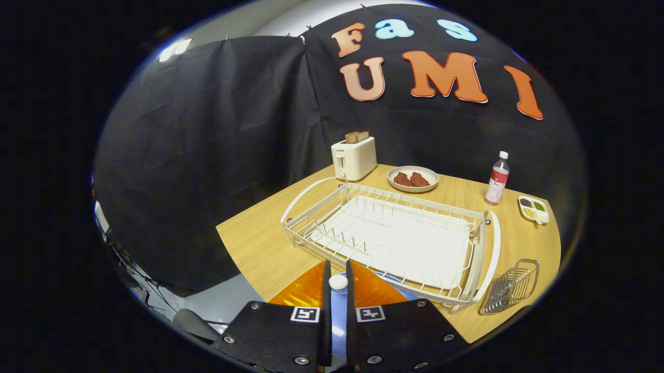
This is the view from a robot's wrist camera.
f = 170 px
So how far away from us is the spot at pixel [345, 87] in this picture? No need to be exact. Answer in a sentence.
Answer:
The spot at pixel [345, 87] is at a depth of 81 cm.
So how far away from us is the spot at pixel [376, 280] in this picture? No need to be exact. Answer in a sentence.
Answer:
The spot at pixel [376, 280] is at a depth of 10 cm.
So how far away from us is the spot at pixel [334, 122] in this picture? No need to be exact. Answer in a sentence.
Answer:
The spot at pixel [334, 122] is at a depth of 101 cm.
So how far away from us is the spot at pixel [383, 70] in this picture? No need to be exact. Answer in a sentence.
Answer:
The spot at pixel [383, 70] is at a depth of 60 cm.
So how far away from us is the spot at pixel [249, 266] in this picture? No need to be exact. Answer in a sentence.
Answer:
The spot at pixel [249, 266] is at a depth of 32 cm.
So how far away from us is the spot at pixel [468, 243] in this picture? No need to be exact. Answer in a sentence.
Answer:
The spot at pixel [468, 243] is at a depth of 27 cm.
